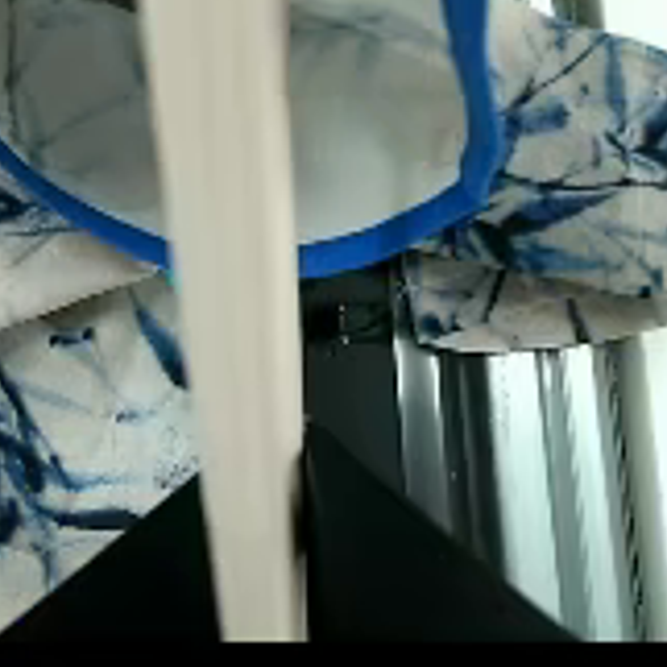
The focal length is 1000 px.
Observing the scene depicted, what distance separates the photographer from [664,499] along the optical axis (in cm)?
28.5

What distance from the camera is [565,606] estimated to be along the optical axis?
0.275 metres

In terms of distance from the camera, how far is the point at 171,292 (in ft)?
0.769

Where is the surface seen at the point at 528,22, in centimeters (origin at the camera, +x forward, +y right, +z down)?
(27.1, 5.2, -8.4)

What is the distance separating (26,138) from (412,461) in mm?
131

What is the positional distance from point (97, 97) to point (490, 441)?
140 millimetres

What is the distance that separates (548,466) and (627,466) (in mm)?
23

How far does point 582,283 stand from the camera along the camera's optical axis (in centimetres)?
25.4

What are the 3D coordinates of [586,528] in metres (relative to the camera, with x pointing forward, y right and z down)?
(0.279, 0.069, 0.053)

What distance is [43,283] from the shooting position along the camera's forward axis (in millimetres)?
208

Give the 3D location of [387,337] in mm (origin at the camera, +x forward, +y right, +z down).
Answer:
(271, 14, 1)

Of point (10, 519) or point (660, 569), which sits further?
point (660, 569)

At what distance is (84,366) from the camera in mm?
223

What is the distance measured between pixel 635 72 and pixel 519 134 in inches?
1.99

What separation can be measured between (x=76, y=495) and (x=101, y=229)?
0.058 meters

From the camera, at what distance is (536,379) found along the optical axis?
28.1 cm

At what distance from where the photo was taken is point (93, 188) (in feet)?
0.691

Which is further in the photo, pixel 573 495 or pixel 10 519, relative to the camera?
pixel 573 495

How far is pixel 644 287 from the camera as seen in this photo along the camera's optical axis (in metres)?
0.256

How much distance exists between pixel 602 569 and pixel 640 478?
0.090ft
